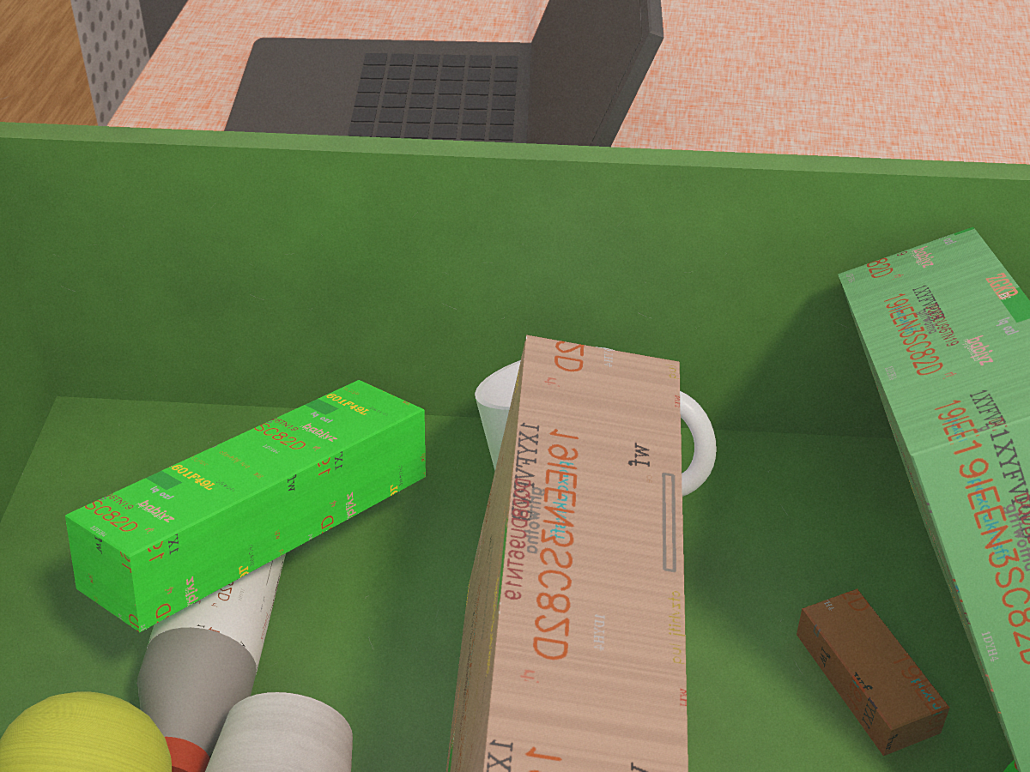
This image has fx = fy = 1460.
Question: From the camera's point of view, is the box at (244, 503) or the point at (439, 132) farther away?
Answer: The point at (439, 132).

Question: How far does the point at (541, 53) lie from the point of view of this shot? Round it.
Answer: Approx. 1.02 m.

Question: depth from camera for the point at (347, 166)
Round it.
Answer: Approx. 0.69 m.

